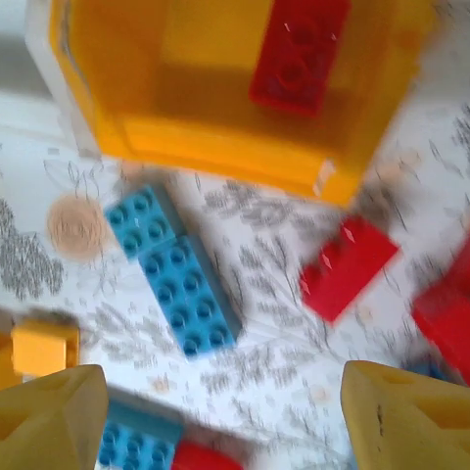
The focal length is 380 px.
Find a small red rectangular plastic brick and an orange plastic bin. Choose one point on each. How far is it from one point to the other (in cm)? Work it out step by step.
Small red rectangular plastic brick: pixel (349, 266), depth ≈ 17.1 cm
Orange plastic bin: pixel (216, 148), depth ≈ 16.6 cm
Offset across the image ≈ 7.9 cm
Depth offset = 17.1 - 16.6 = 0.5 cm
Straight-line distance = √(offset across the image² + depth offset²) = √(7.9² + 0.5²) = 7.9 cm
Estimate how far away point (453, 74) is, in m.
0.176
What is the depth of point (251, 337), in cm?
22.2
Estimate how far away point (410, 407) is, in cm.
6.7
